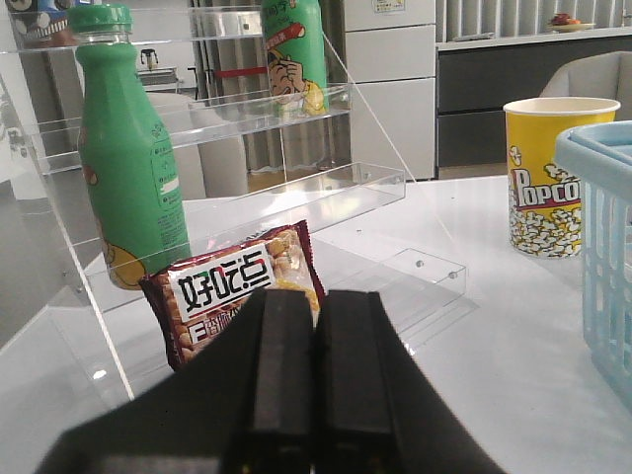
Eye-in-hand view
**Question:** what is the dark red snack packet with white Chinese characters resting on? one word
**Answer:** shelf

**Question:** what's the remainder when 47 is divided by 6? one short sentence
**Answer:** The remainder is 5.

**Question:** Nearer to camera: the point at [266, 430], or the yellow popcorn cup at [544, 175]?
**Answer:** the point at [266, 430]

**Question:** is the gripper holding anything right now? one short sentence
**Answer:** No, the black gripper fingers aren't holding anything.

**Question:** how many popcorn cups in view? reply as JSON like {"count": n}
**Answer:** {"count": 1}

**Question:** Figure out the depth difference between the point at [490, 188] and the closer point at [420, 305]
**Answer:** about 355 mm

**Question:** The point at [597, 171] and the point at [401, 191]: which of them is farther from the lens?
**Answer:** the point at [401, 191]

